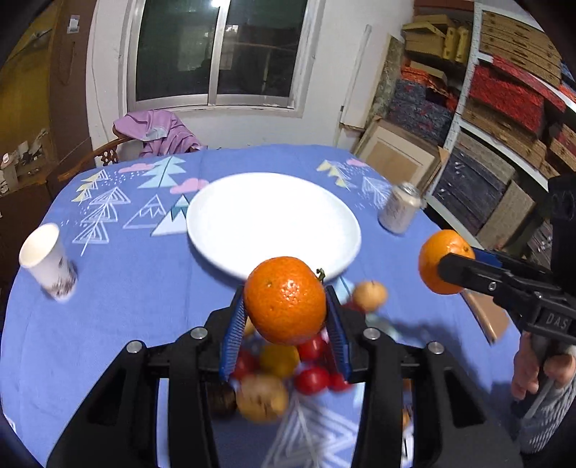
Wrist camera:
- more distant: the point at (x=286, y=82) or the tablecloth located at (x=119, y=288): the point at (x=286, y=82)
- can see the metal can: yes
